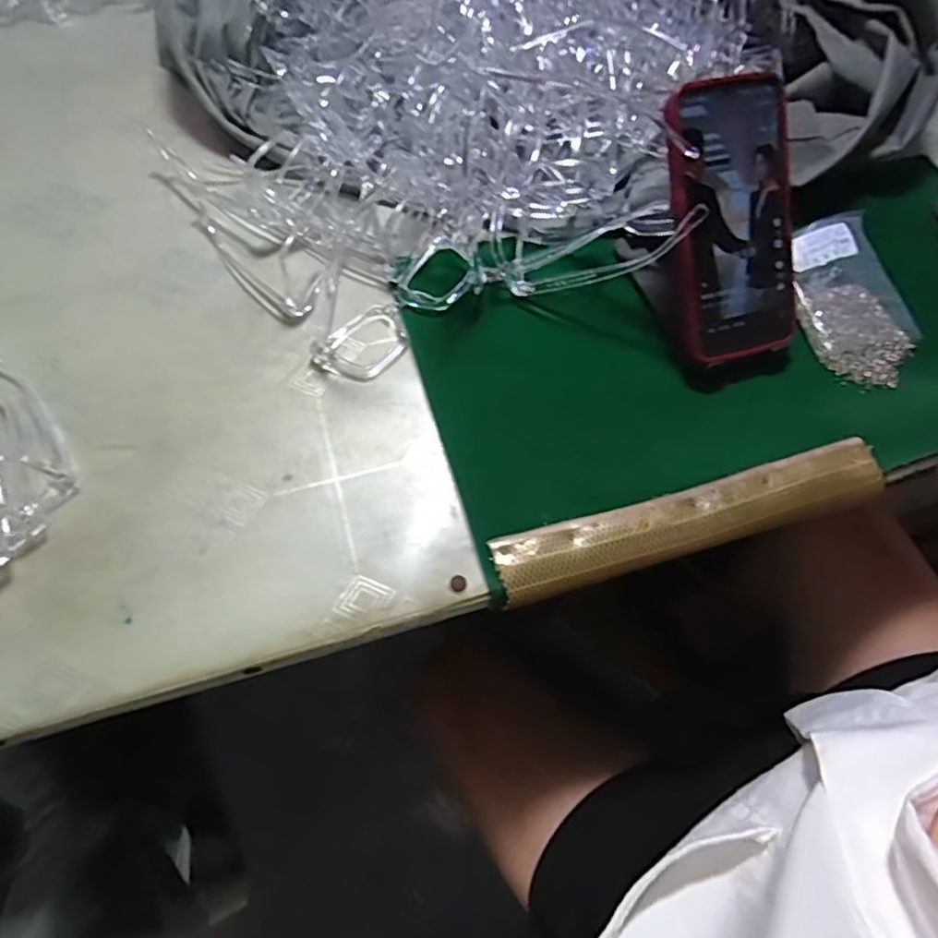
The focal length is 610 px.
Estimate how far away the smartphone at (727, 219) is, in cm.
38.6
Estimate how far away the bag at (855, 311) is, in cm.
44.5
